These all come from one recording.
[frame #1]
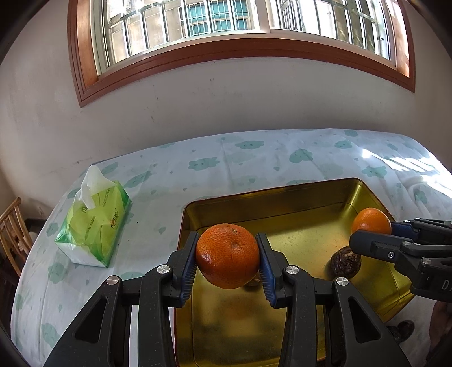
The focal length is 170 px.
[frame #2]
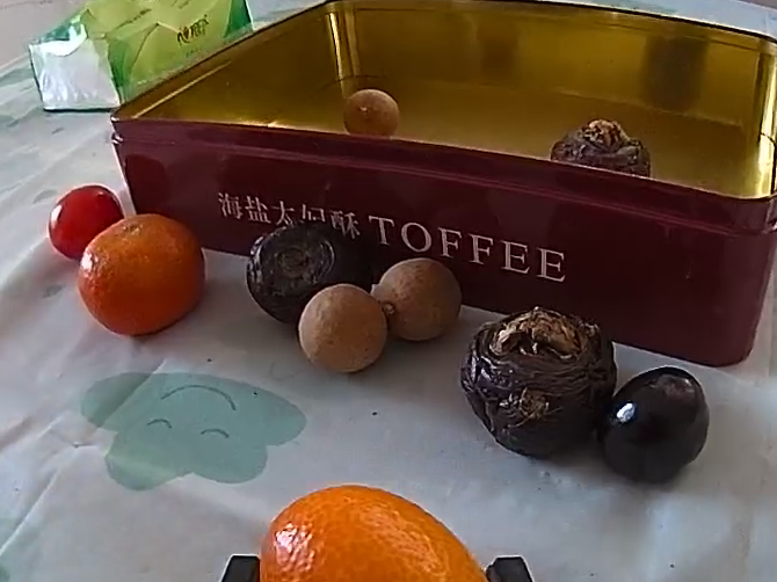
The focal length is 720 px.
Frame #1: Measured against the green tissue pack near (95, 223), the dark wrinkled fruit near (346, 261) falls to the right in the image.
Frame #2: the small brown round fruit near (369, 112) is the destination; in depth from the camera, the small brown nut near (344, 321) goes farther
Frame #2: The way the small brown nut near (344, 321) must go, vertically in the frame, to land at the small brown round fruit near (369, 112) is up.
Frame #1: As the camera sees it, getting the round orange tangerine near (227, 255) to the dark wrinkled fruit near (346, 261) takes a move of 122 millimeters to the right, 37 millimeters down and 47 millimeters forward.
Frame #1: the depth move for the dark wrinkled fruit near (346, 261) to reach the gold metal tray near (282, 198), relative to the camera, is farther
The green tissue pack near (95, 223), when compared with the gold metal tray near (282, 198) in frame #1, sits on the left.
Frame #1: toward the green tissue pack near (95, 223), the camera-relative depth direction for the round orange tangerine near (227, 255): farther
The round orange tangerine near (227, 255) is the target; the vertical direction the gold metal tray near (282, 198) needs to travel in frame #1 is down.
